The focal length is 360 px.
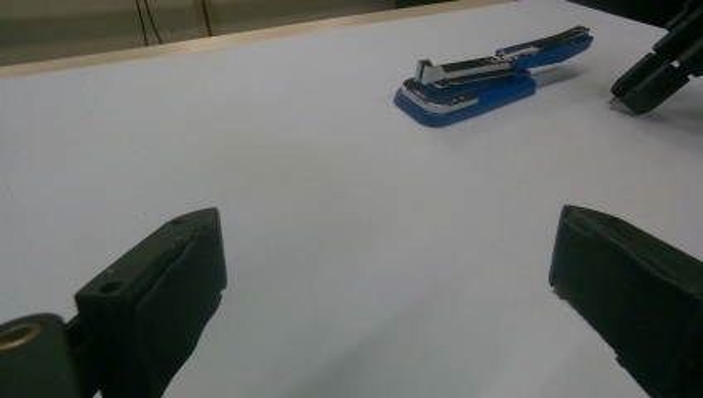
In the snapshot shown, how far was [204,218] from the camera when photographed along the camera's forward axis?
85mm

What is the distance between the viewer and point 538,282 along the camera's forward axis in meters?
0.181

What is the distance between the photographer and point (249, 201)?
0.216 meters

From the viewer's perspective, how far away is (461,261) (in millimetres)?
189

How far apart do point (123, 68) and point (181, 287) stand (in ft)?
1.152

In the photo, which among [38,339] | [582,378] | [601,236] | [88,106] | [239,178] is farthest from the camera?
[88,106]

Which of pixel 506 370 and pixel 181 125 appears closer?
pixel 506 370

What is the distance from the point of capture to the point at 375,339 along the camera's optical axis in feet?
0.513

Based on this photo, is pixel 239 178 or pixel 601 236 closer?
pixel 601 236

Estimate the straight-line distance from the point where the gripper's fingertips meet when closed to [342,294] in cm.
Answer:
7.1

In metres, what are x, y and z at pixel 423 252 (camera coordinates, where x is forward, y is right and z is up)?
(0.192, 0.038, -0.029)

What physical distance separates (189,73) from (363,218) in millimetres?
240

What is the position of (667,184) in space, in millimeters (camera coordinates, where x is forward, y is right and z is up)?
(242, 214, 10)

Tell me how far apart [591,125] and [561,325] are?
206 mm

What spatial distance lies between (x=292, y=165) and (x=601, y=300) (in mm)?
196

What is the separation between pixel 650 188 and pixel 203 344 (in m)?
0.286

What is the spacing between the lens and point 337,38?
41.2 cm

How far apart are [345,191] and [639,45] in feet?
1.482

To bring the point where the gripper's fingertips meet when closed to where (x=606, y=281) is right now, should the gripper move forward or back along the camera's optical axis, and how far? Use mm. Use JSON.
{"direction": "back", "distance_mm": 39}

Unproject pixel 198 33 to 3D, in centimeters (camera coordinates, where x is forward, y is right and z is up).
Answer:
(134.7, -57.9, 62.3)

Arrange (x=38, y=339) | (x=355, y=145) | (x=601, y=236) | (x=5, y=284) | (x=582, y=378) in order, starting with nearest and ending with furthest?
(x=38, y=339) → (x=601, y=236) → (x=582, y=378) → (x=5, y=284) → (x=355, y=145)

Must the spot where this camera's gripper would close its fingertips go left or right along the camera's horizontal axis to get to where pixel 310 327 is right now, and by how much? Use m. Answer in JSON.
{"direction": "left", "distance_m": 0.028}

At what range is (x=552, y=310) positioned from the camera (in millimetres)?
169

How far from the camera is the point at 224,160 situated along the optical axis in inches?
9.60

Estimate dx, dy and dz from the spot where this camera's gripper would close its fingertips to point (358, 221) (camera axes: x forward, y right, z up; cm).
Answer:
(9.4, -0.6, -0.5)

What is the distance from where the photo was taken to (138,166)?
235 millimetres

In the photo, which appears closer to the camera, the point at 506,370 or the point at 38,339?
the point at 38,339
